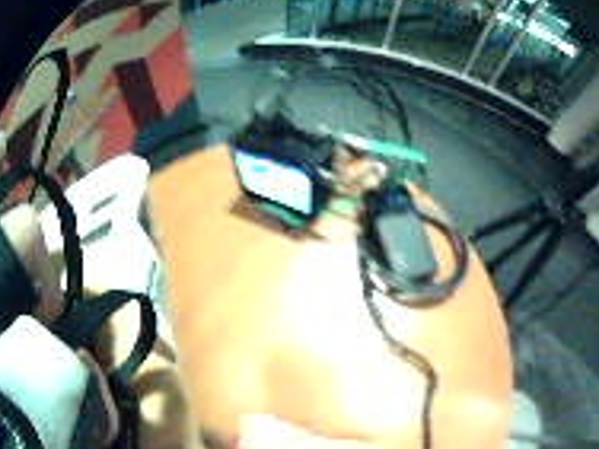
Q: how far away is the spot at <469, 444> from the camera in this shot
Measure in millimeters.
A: 154 millimeters from the camera.
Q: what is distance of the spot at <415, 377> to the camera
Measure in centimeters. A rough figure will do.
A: It's 22 centimeters away.
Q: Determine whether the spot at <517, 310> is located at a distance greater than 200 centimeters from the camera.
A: No.
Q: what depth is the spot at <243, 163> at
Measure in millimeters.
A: The camera is 335 millimeters from the spot at <243, 163>.
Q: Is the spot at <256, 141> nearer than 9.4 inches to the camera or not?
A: No.
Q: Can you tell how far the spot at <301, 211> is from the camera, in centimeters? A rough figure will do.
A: 35 centimeters.
